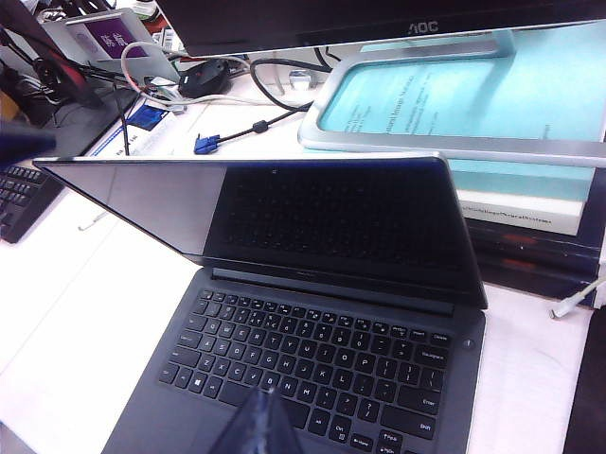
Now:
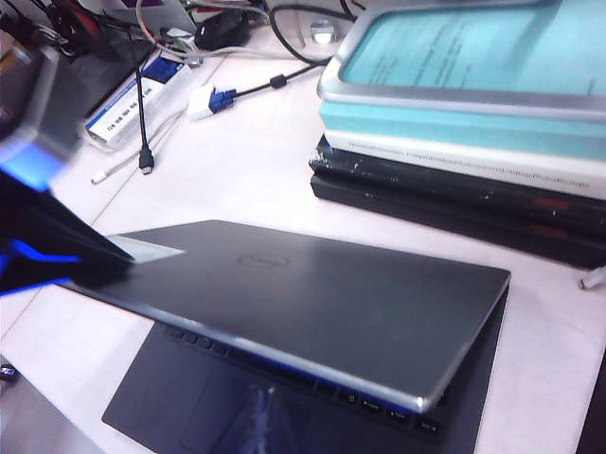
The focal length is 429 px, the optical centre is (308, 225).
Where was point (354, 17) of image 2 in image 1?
[330, 68]
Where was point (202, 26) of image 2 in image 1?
[185, 75]
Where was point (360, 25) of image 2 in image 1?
[335, 75]
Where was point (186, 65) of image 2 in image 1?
[170, 112]
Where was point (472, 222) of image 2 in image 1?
hidden
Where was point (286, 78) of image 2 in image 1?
[267, 124]
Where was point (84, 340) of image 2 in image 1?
[71, 388]
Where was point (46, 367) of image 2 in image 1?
[33, 418]
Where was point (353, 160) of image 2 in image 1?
hidden
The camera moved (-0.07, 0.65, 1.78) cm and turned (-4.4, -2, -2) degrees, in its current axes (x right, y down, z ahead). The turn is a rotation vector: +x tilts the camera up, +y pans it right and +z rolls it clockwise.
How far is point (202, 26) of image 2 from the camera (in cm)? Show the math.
In image 1: (185, 75)
Lens distortion: small
Without the rotation = (185, 75) rotated by (4.4, 2, 2) degrees = (204, 34)
Parallax in y = 34 − 26 = 8 px, too small to triangulate
Depth by eye ≈ 75.7 cm
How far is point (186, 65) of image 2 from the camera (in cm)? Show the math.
In image 1: (170, 112)
Lens distortion: small
Without the rotation = (170, 112) rotated by (4.4, 2, 2) degrees = (188, 73)
Parallax in y = 73 − 65 = 8 px, too small to triangulate
Depth by eye ≈ 73.9 cm
